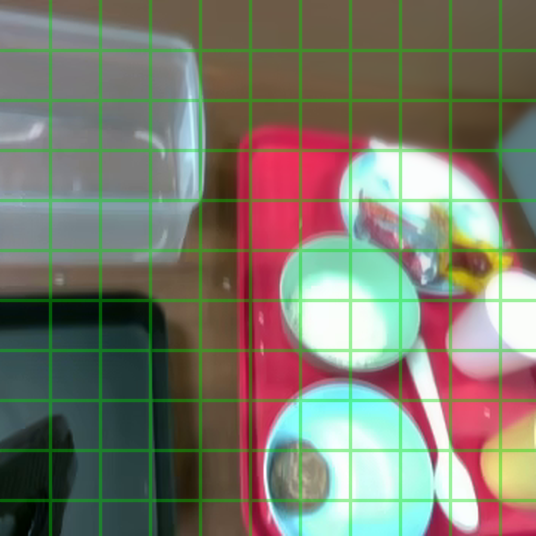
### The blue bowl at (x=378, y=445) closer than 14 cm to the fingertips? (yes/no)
No.

